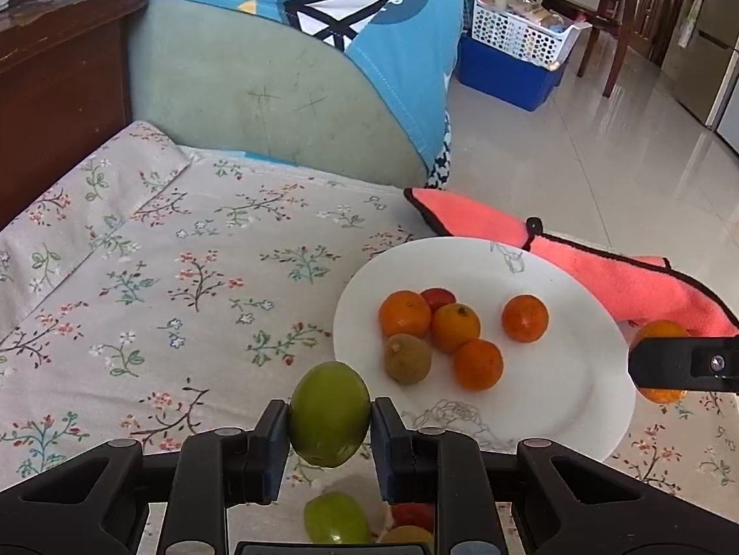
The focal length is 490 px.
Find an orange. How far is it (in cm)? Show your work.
Location: (476, 362)
Edges: (478, 339), (478, 390)
Span in pixels = 390 - 339 = 51 px
Physical span ≈ 2.9 cm
Depth = focal length × physical span / span in pixels = 490 × 2.9 / 51 = 27.9 cm
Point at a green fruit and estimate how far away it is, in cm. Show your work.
Location: (331, 397)
Edges: (327, 467), (331, 362)
Span in pixels = √((331 - 327)² + (467 - 362)²) = 105 px
Physical span ≈ 3.2 cm
Depth = focal length × physical span / span in pixels = 490 × 3.2 / 105 = 14.9 cm
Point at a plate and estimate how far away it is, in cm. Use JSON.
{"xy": [567, 389], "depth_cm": 28.3}
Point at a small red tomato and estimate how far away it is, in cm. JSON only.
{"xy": [437, 297], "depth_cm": 31.0}
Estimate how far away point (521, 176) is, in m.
1.211
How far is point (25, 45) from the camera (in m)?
0.251
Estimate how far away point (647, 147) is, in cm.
164.8
